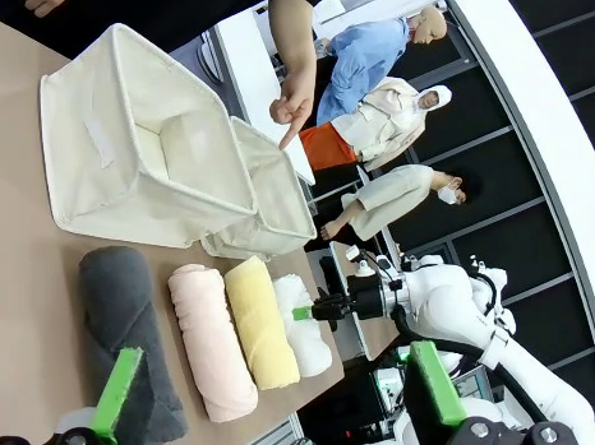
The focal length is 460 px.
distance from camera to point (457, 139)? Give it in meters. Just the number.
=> 4.131
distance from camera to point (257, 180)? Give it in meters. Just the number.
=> 1.025
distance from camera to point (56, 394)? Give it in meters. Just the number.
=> 0.376
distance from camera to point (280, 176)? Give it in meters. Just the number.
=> 1.022
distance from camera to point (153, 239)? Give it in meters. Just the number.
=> 0.617
